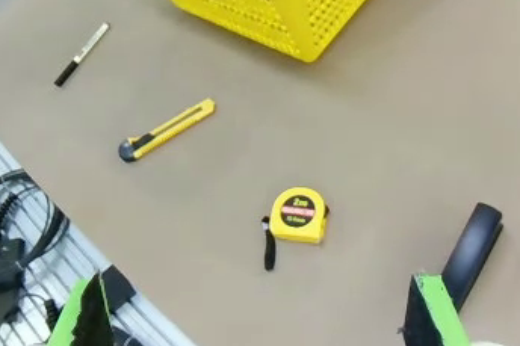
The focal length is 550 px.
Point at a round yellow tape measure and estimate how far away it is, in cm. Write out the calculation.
Pixel: (300, 210)
Endpoints: (266, 236), (324, 204)
Size in pixels = sqrt((324 - 266)^2 + (236 - 204)^2) = 66 px
True size: about 7.4 cm
Depth = focal length * true size / size in pixels = 550 * 7.4 / 66 = 61.7 cm
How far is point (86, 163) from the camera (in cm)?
74.8
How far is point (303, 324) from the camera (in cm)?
53.4
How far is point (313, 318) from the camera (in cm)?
53.5
